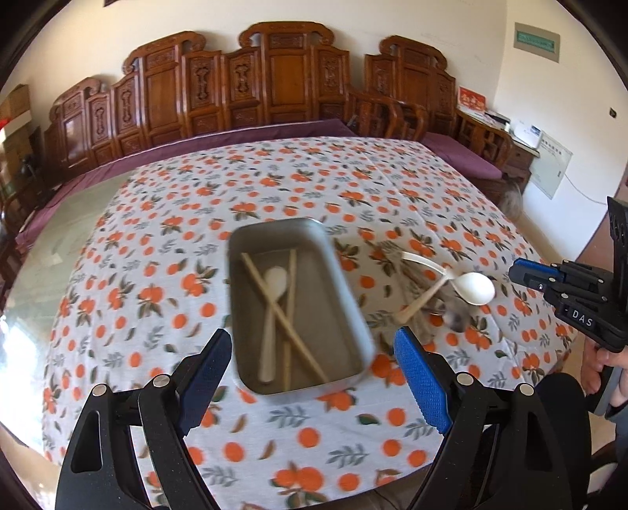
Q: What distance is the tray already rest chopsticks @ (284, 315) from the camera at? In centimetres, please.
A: 27.5 cm
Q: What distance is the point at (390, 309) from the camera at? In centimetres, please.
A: 28.8 cm
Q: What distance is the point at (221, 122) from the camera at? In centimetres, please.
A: 106.8 cm
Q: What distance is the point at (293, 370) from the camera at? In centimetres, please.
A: 23.4 cm
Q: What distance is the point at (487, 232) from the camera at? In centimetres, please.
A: 41.4 cm
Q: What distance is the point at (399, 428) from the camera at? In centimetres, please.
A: 19.2 cm
